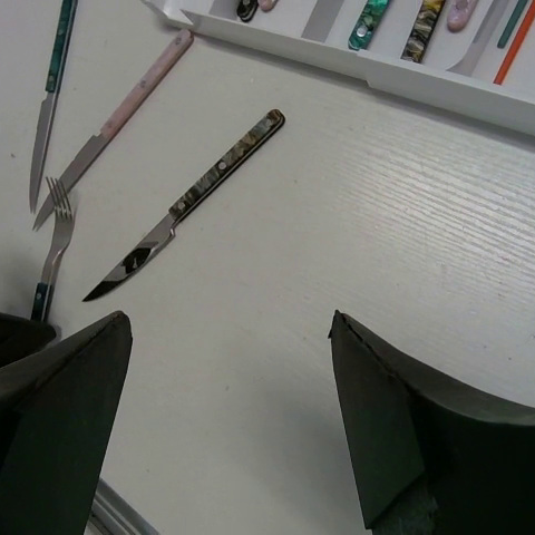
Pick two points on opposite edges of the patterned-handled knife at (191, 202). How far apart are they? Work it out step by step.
Physical span ≈ 21.7 cm
Opposite edges: (100, 297), (279, 111)
Span in pixels = √((279 − 100)² + (297 − 111)²) = 258 px
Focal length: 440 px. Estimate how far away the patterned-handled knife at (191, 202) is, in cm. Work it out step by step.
Depth = focal length × physical span ÷ span in pixels = 440 × 21.7 ÷ 258 = 37.0 cm
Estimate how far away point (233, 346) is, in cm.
32.6
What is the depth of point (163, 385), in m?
0.351
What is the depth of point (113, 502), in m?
0.367
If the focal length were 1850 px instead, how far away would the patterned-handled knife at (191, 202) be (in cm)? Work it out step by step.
Depth = focal length × physical span ÷ span in pixels = 1850 × 21.7 ÷ 258 = 155.6 cm
